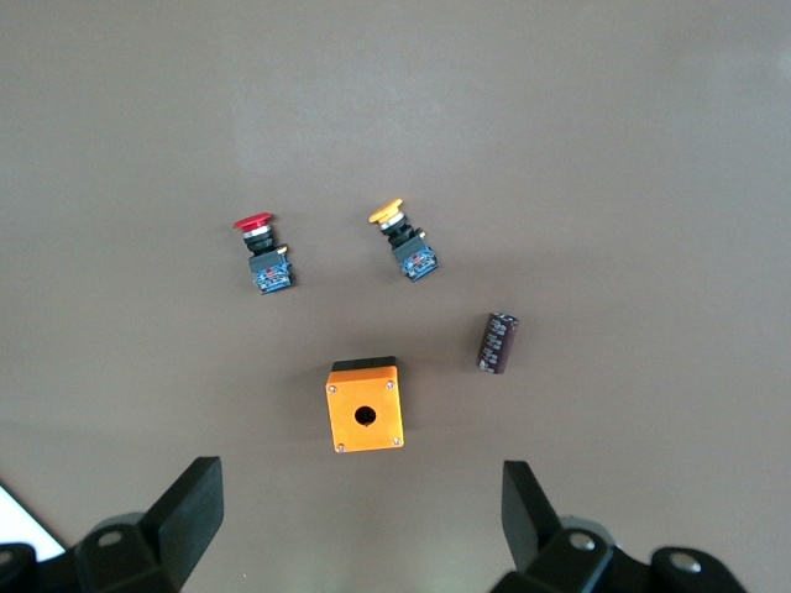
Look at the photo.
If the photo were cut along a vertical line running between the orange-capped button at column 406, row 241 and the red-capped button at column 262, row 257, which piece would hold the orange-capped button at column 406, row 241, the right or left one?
right
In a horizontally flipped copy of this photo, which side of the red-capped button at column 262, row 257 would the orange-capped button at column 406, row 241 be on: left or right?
left
